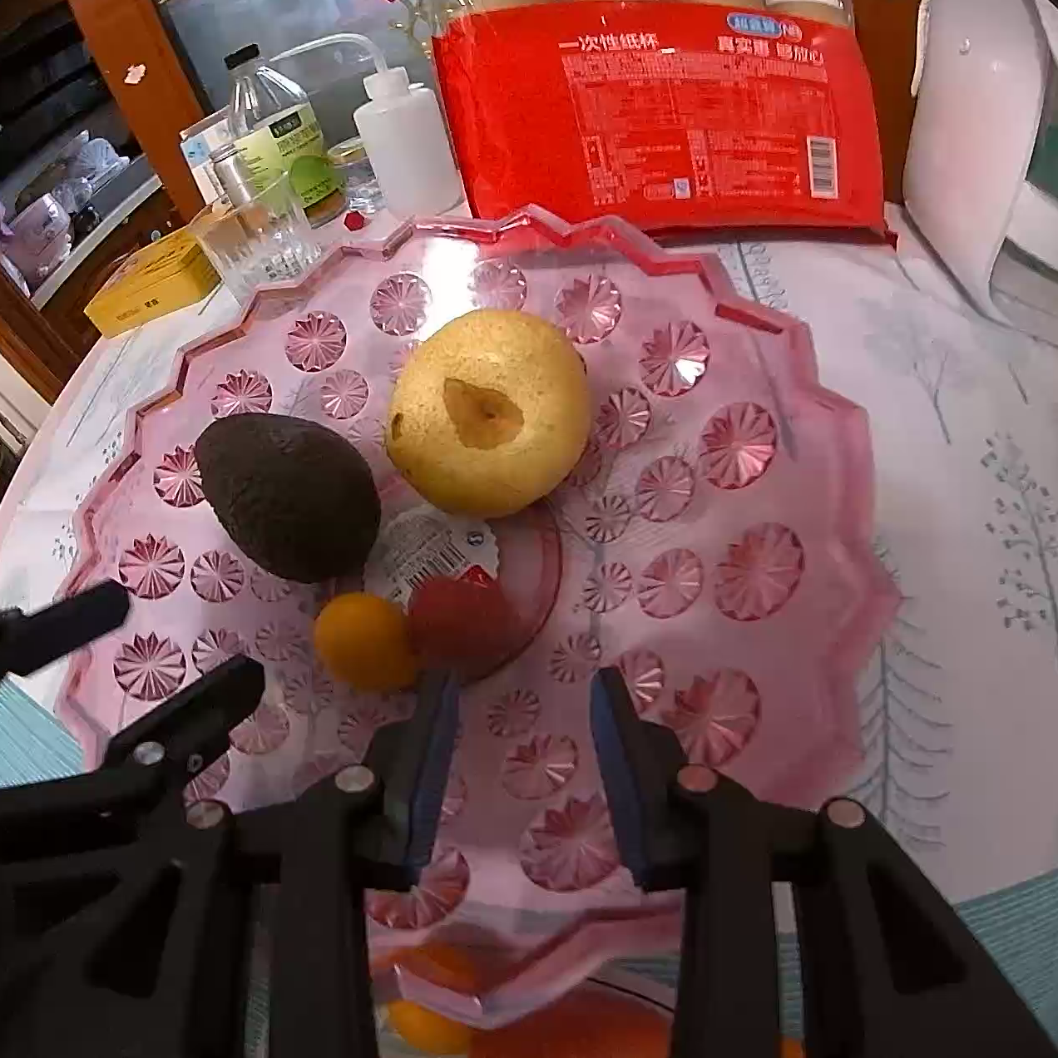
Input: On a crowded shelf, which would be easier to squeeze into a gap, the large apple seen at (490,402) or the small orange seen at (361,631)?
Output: The small orange.
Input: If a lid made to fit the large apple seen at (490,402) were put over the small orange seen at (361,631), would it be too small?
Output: No.
